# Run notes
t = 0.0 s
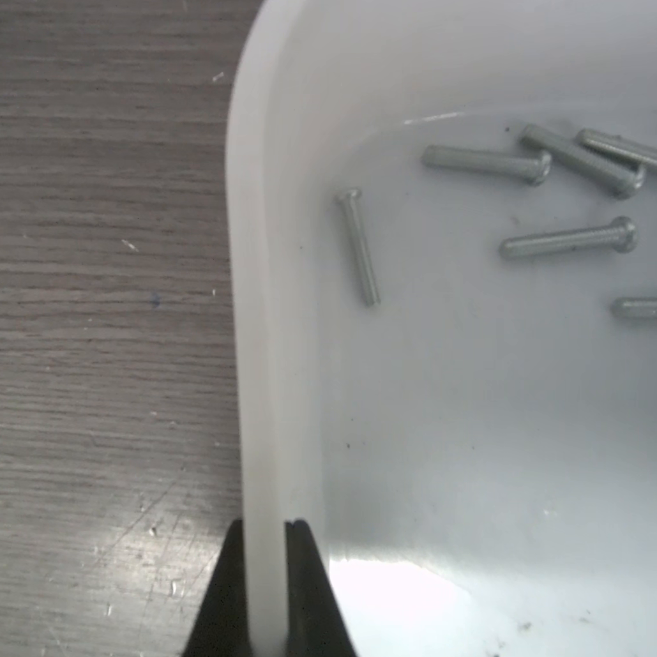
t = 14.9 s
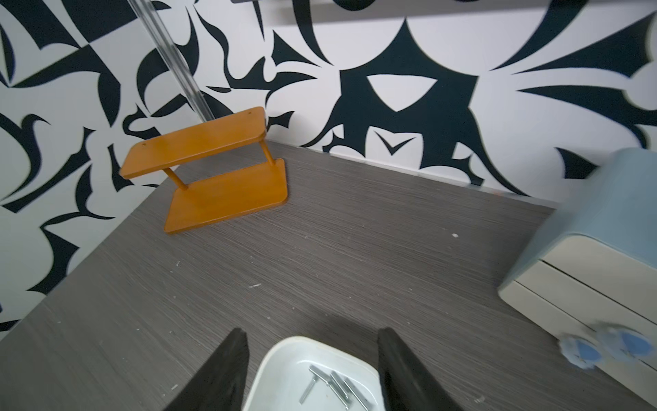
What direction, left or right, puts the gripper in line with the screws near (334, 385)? Right.
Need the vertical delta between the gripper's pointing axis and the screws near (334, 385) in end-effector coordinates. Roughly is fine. 24 cm down.
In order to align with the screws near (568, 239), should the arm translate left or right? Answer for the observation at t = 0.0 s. Right.
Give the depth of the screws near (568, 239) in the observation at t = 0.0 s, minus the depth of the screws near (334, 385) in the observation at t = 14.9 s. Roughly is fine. -18 cm.
